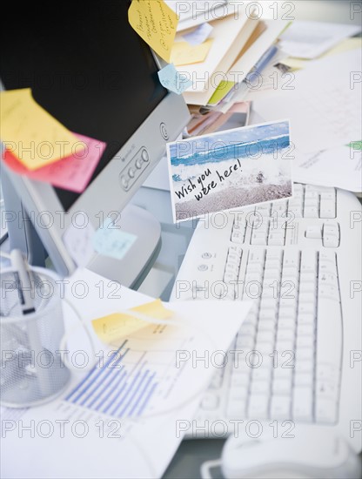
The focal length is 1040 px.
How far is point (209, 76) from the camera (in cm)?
132.9
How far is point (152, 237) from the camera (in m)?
1.236
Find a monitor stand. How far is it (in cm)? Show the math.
Position in the image: (99, 264)
Edges: (7, 222), (157, 255)
Apparent span = √((157 − 7)² + (255 − 222)²) = 154 px
True span ≈ 17.4 cm
Distance = focal length × true span ÷ apparent span = 1040 × 17.4 ÷ 154 = 117.5 cm
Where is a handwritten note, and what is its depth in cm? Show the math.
Position in the image: (64, 167)
Edges: (13, 171), (98, 161)
Apparent span = √((98 − 13)² + (171 − 161)²) = 86 px
True span ≈ 8.2 cm
Distance = focal length × true span ÷ apparent span = 1040 × 8.2 ÷ 86 = 99.2 cm
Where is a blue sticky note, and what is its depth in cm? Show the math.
Position in the image: (112, 240)
Edges: (94, 234), (130, 246)
Apparent span = √((130 − 94)² + (246 − 234)²) = 38 px
True span ≈ 3.9 cm
Distance = focal length × true span ÷ apparent span = 1040 × 3.9 ÷ 38 = 106.7 cm
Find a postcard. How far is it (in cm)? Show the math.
Position in the image: (230, 169)
Edges: (170, 188), (292, 150)
Apparent span = √((292 − 170)² + (188 − 150)²) = 128 px
True span ≈ 15.2 cm
Distance = focal length × true span ÷ apparent span = 1040 × 15.2 ÷ 128 = 123.5 cm
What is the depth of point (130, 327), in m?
1.068
